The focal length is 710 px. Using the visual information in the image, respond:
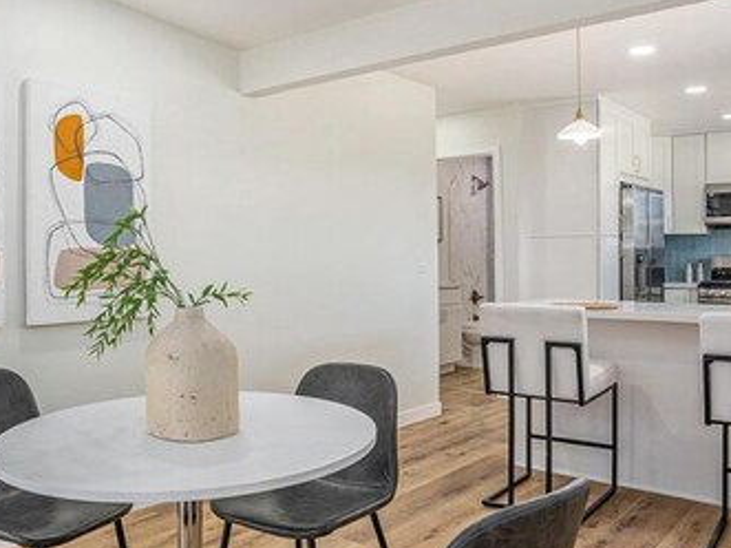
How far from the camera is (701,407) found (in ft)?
11.9

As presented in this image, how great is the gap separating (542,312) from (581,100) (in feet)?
10.4

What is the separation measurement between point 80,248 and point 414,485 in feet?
6.93

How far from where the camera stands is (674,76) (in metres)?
5.34

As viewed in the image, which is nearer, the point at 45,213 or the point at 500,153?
the point at 45,213

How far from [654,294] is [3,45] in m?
6.13

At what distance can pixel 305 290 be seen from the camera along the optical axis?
4.36 metres

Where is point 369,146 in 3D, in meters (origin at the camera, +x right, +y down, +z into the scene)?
(0.01, -0.87, 4.91)

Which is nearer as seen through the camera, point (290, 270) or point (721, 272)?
point (290, 270)

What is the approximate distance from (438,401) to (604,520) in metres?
2.17

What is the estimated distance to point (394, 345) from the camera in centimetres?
509

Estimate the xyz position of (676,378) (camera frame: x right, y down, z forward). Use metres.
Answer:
(1.52, 0.52, 3.70)

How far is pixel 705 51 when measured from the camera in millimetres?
4737

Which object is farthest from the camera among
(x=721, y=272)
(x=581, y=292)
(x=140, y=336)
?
(x=721, y=272)

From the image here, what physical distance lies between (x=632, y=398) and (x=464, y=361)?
3721mm

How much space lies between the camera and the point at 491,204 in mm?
6712

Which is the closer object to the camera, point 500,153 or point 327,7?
point 327,7

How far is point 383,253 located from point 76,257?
246cm

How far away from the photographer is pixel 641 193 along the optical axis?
6.86 metres

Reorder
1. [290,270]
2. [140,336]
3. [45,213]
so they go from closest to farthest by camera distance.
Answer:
1. [45,213]
2. [140,336]
3. [290,270]

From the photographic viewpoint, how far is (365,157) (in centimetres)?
487

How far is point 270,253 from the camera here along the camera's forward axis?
13.5 ft

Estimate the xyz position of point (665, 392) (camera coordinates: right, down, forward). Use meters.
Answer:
(1.48, 0.59, 3.73)
